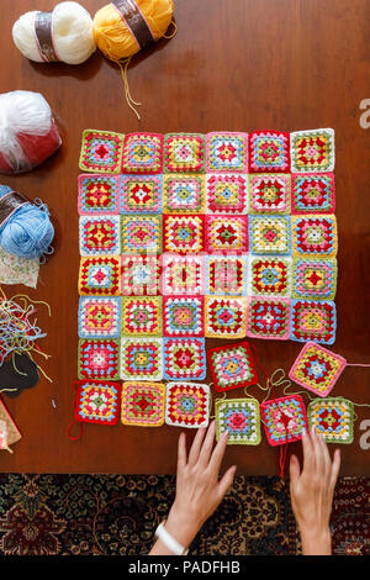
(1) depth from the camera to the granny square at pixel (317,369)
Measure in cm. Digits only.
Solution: 83.8
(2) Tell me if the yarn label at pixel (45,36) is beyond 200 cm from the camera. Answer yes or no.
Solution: no
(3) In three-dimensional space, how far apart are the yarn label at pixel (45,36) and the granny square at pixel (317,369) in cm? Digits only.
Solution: 67.0
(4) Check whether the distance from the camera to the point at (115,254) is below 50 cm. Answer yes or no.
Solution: no
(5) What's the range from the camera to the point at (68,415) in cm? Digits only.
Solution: 84.9
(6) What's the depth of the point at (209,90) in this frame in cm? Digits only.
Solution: 84.1
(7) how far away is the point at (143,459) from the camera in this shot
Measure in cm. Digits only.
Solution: 83.7
